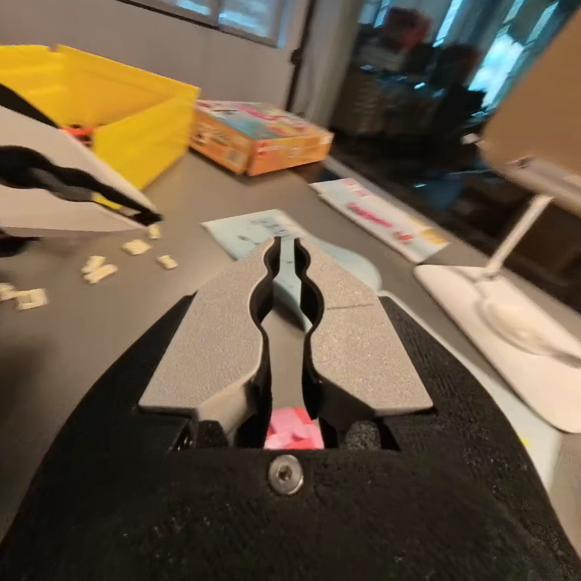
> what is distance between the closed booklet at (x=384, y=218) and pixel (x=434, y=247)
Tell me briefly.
My estimate is 0.095 m.
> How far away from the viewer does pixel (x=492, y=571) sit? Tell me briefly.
I'd estimate 0.044 m.
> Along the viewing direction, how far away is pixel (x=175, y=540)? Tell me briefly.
Estimated at 0.047 m.
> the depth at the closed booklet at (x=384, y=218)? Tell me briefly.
Close to 0.510 m.
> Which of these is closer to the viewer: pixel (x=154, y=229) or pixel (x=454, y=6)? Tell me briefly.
That would be pixel (x=154, y=229).
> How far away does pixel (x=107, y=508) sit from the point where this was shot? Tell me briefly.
It's about 0.049 m away.
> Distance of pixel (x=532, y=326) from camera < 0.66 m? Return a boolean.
True
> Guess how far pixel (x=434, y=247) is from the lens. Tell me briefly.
Maybe 0.482 m.
